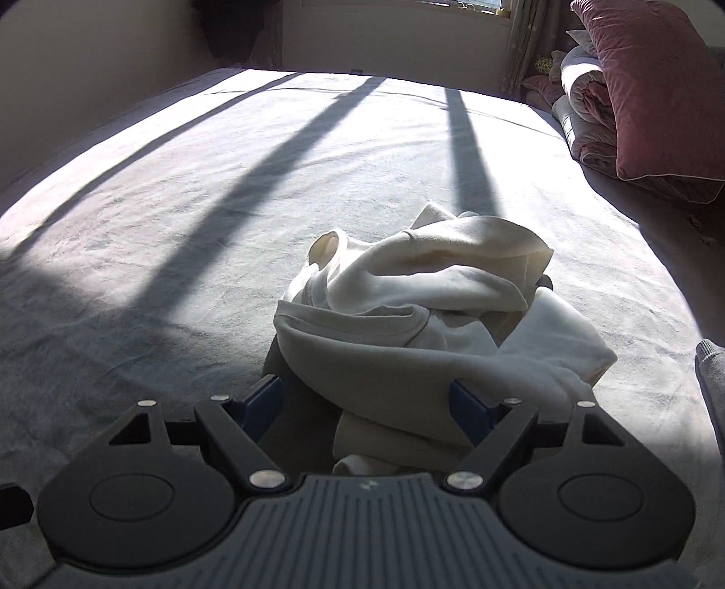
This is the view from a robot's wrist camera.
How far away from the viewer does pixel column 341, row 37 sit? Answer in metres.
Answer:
1.806 m.
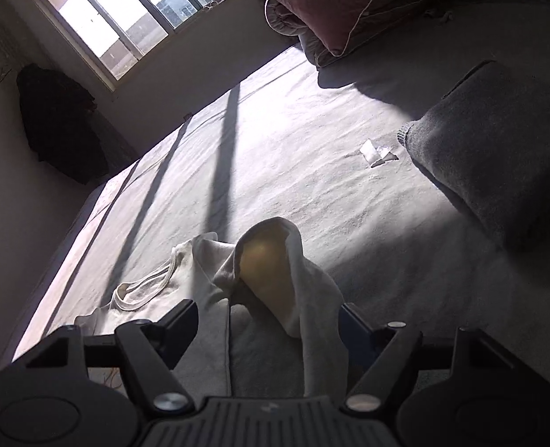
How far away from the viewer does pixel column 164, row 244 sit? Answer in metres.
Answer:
0.593 m.
